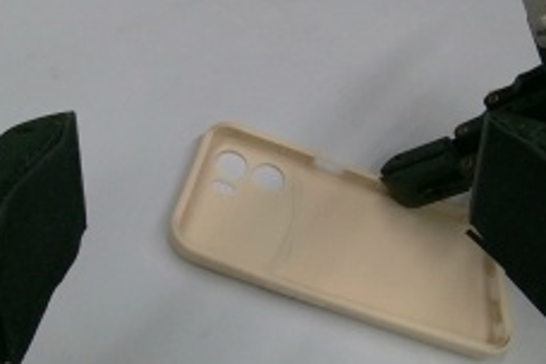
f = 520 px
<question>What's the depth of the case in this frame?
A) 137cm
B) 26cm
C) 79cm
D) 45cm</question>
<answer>B) 26cm</answer>
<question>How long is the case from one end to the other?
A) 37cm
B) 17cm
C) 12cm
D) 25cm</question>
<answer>B) 17cm</answer>
